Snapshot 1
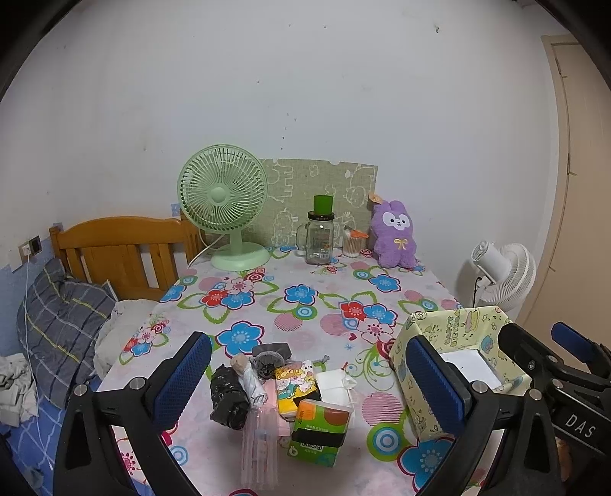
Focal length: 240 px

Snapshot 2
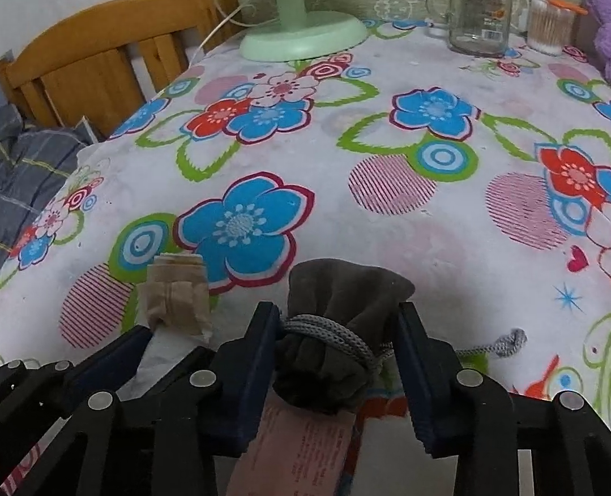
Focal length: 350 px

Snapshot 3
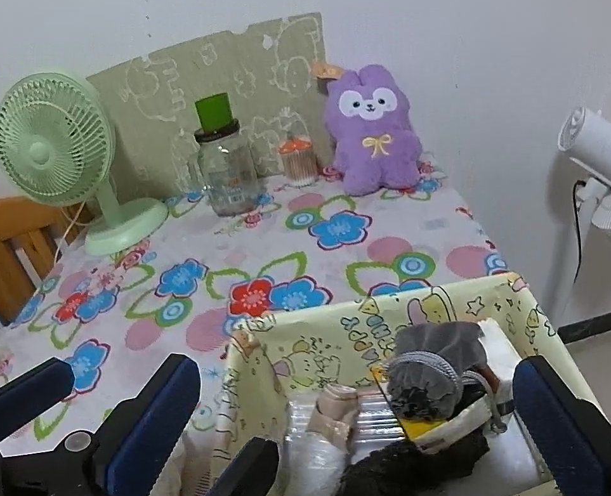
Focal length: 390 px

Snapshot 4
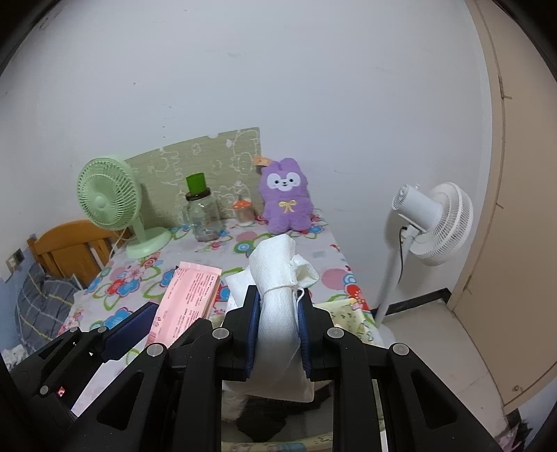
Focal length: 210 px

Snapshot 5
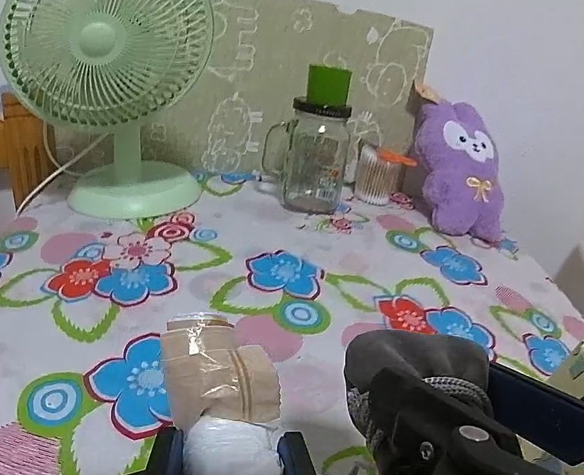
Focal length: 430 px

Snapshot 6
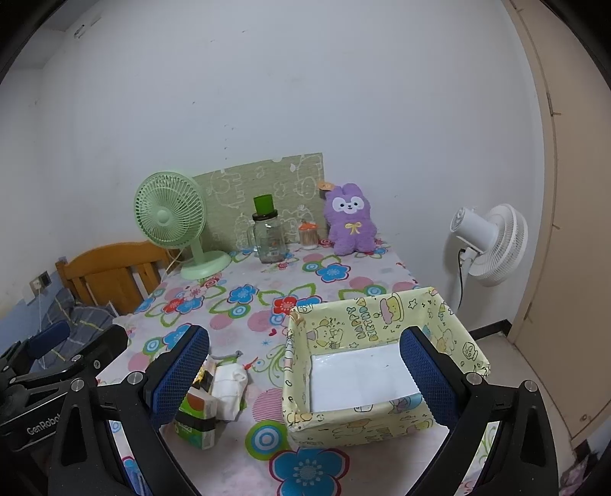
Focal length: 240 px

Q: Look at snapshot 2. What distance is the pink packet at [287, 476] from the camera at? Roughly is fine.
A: 0.11 m
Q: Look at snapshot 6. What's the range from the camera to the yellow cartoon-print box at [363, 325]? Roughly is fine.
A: 0.30 m
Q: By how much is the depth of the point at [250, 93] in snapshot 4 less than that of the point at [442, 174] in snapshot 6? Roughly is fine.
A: 0.16 m
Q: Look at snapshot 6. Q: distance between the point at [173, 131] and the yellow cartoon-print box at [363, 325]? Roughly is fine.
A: 0.81 m
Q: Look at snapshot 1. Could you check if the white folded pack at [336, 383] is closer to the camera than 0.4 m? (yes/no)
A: yes
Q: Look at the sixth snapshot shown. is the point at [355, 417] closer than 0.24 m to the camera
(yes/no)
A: yes
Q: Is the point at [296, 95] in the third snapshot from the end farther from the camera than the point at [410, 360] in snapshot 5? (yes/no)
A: yes
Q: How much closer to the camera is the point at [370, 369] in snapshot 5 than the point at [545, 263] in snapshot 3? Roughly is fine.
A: 0.71 m
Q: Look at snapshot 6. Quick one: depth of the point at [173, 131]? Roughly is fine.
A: 0.62 m
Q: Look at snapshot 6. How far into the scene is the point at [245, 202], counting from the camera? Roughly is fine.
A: 0.73 m
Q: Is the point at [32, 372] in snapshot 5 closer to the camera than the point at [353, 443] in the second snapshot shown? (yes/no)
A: no
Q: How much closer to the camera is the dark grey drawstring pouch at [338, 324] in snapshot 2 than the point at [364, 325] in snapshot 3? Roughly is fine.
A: 0.14 m
